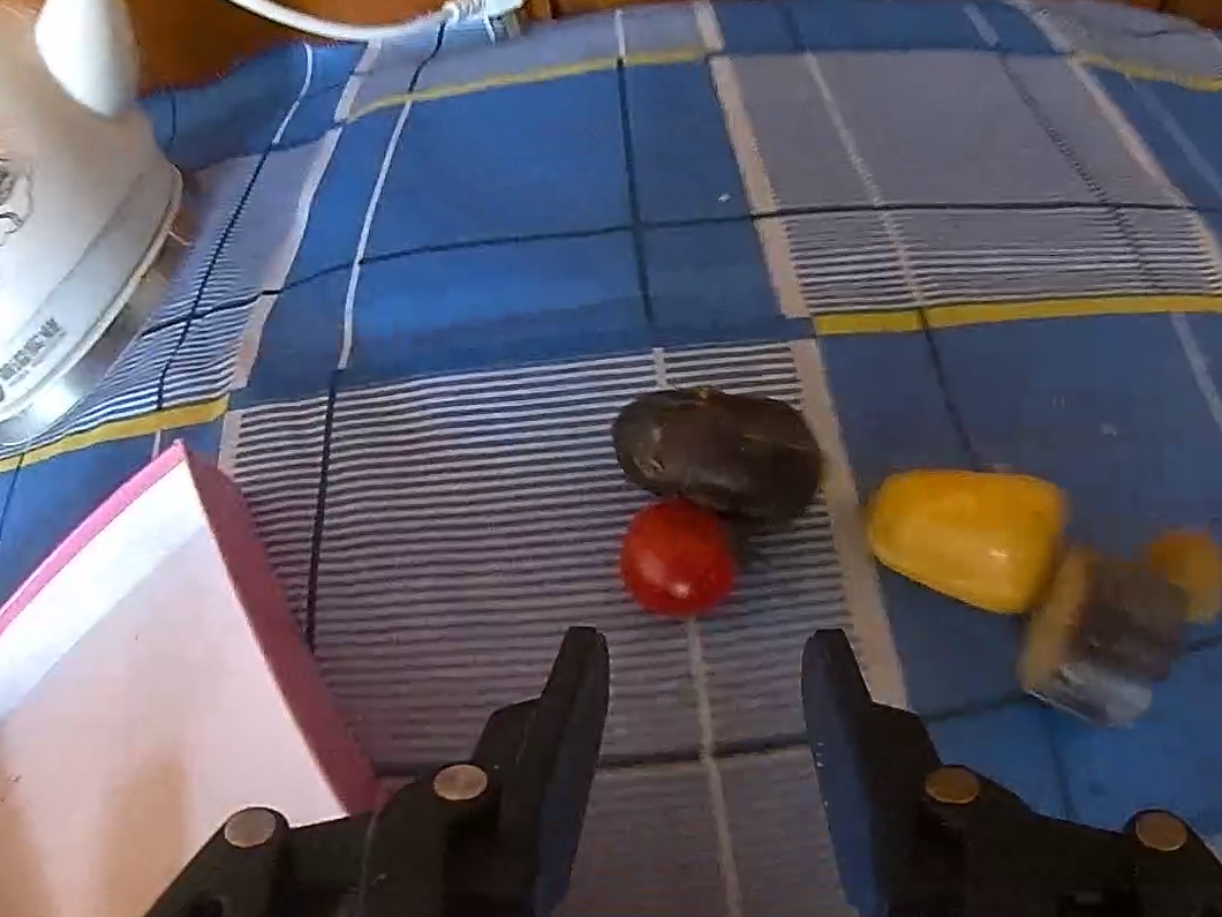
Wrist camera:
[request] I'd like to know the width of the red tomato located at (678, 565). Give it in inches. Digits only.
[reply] 0.9
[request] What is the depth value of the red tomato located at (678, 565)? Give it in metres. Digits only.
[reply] 0.142
